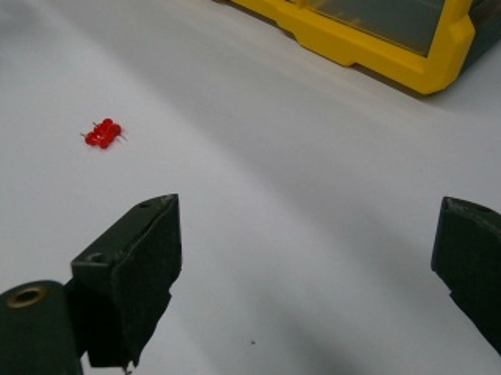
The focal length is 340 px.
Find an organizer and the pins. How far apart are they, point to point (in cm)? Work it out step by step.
Organizer: at (379, 30), depth ≈ 24.1 cm
Pins: at (104, 133), depth ≈ 23.5 cm
Difference across the image ≈ 20.7 cm
Depth difference = 24.1 − 23.5 = 0.6 cm
Total distance = √(difference across the image² + depth difference²) = √(20.7² + 0.6²) = 20.7 cm
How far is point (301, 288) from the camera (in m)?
0.16
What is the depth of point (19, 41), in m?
0.34
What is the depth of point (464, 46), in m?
0.20
